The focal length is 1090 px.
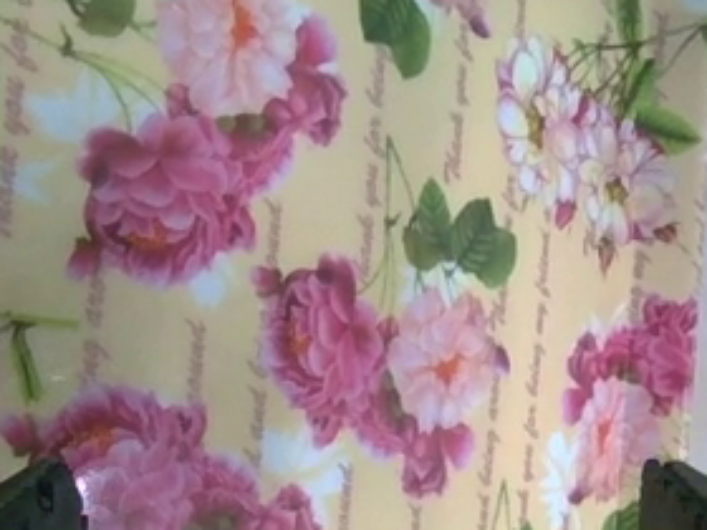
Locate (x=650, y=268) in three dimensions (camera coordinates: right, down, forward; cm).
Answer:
(7.8, 0.1, 28.6)

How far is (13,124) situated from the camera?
0.558ft

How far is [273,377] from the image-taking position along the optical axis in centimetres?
20.2

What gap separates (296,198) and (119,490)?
6.3cm

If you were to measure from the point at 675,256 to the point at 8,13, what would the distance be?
0.598 ft

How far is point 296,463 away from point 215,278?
3.9 centimetres

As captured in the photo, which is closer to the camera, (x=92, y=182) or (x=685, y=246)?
(x=92, y=182)

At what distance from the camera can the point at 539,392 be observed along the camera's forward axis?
25.7 centimetres

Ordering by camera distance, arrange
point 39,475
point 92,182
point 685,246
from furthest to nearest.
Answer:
point 685,246
point 92,182
point 39,475

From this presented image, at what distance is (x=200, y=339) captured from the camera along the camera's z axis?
0.628 feet

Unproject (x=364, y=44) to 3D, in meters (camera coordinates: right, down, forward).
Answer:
(0.002, -0.043, 0.219)

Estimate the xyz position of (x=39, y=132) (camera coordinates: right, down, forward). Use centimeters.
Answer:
(-4.9, -2.1, 17.3)

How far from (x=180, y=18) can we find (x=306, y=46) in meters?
0.028

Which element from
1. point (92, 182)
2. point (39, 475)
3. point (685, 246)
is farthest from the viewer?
point (685, 246)

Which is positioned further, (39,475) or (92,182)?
(92,182)

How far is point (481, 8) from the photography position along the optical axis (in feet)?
0.801

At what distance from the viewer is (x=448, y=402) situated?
234 mm

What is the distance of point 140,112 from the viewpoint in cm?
18.5

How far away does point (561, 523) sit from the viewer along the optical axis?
0.264 metres

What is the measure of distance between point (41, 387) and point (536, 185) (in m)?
0.131

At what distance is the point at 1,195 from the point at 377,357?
84mm

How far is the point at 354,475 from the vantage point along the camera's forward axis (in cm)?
21.6
